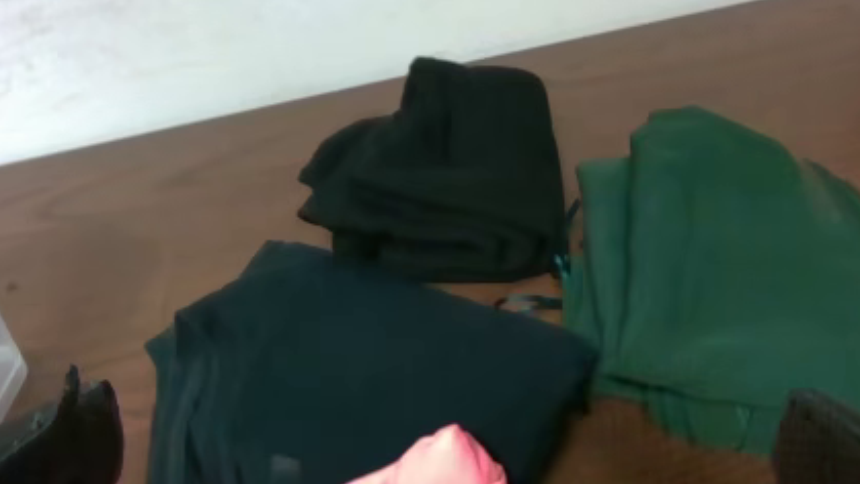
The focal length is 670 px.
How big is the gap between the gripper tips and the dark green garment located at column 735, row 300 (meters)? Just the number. 0.203
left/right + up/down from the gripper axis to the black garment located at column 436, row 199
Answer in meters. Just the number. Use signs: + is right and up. -0.006, -0.073
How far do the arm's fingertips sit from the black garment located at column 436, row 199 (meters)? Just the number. 0.250
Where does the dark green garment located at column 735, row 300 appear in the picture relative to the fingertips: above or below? above
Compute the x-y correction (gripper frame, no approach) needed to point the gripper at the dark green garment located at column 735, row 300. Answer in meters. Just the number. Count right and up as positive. 0.114, -0.075
